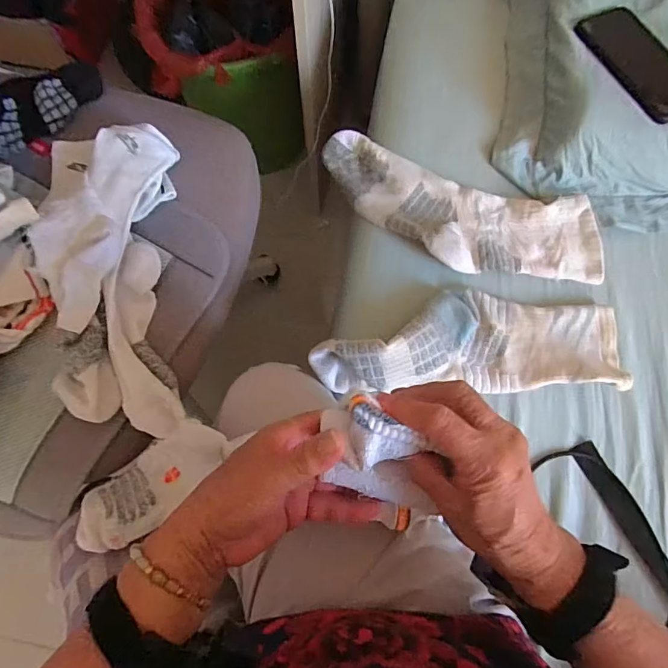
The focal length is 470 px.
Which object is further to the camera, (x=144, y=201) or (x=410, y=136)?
(x=410, y=136)

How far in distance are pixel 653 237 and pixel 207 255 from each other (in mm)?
552

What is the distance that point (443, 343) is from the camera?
0.491 m

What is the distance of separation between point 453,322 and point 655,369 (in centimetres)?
24.3

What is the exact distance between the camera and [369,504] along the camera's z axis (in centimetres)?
33.7

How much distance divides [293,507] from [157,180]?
16.09 inches

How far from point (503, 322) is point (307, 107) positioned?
0.525 meters

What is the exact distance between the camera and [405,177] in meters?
0.565

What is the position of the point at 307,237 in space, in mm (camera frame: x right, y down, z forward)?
(-61, -222, 1071)

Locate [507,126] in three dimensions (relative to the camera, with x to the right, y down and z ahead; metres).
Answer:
(0.231, -0.275, 0.620)

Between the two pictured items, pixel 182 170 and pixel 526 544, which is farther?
pixel 182 170

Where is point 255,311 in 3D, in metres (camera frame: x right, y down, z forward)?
(-0.169, -0.049, 1.012)

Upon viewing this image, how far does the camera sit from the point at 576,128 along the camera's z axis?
0.552 metres

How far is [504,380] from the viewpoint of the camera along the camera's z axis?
0.499 metres

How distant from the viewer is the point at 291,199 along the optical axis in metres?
1.026

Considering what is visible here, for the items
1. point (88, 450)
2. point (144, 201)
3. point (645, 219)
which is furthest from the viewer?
point (645, 219)

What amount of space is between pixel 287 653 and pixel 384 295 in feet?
1.149

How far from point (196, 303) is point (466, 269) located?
1.032ft

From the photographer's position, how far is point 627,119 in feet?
1.830

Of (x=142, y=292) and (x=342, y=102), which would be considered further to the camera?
(x=342, y=102)

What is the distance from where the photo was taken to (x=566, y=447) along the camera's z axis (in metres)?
0.497

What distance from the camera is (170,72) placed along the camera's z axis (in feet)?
3.082

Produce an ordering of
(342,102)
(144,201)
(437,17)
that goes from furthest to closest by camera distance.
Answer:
(342,102) > (437,17) > (144,201)
